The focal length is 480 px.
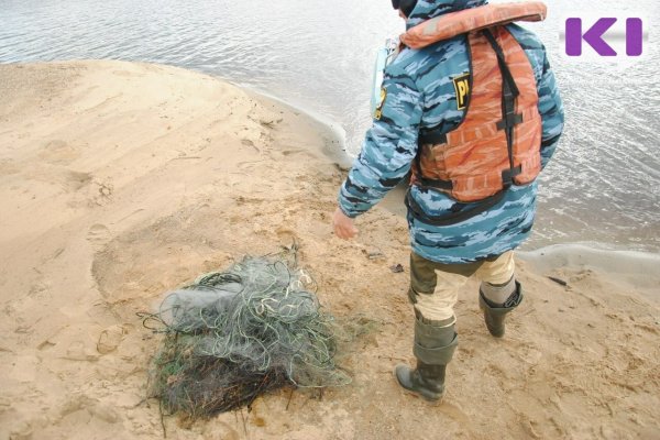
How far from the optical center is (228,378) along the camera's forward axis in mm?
2391

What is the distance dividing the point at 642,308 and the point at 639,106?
372 centimetres

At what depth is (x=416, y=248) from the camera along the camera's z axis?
85.8 inches

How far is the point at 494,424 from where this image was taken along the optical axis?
7.79 ft

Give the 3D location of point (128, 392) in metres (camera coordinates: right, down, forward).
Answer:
(-1.02, 0.87, 2.42)

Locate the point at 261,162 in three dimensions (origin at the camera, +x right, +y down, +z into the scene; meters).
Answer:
(-0.73, -0.61, 5.05)

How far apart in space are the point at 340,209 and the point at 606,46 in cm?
773

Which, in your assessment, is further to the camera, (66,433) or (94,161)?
(94,161)

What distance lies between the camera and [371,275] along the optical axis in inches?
135

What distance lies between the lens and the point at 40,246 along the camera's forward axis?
3641 millimetres

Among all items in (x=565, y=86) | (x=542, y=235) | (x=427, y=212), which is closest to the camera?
(x=427, y=212)

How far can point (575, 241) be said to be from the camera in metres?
4.03

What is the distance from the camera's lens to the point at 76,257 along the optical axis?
3.54 m

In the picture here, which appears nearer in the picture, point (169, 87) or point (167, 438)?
point (167, 438)

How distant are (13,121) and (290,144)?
10.8ft

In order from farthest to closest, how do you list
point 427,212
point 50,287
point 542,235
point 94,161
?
point 94,161, point 542,235, point 50,287, point 427,212

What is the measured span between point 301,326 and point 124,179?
2857 mm

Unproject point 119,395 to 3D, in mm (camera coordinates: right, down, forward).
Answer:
(-1055, 879, 2393)

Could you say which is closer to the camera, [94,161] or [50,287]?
[50,287]

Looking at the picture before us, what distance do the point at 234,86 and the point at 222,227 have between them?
4.20 meters

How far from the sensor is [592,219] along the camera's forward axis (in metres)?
4.26

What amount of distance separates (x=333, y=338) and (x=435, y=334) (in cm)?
69

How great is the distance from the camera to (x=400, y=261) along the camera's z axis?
3.59 metres
